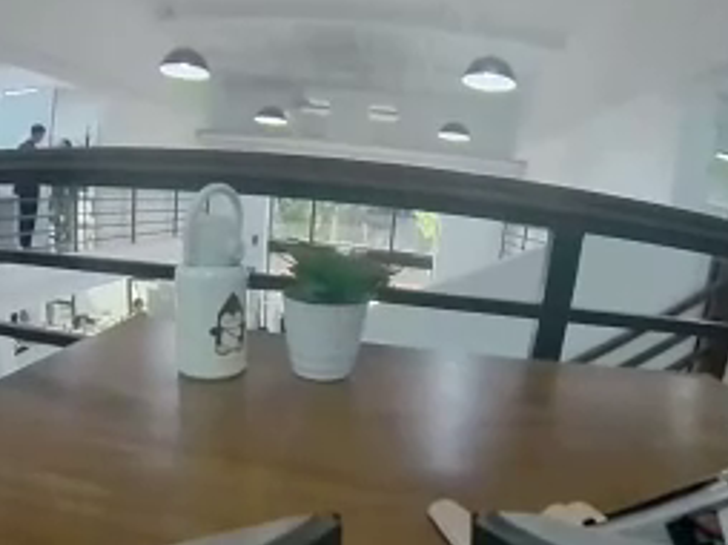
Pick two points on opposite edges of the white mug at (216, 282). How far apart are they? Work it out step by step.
True size ≈ 7.8 cm
Edges: (176, 282), (247, 282)
Apparent size = 247 - 176 = 71 px
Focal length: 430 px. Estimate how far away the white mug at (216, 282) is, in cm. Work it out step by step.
Distance = focal length · true size / apparent size = 430 · 7.8 / 71 = 47.2 cm
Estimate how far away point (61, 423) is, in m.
0.321
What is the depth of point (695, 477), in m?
0.355
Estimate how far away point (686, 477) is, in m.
0.356
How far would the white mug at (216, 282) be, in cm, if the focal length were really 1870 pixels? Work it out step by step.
Distance = focal length · true size / apparent size = 1870 · 7.8 / 71 = 205.4 cm
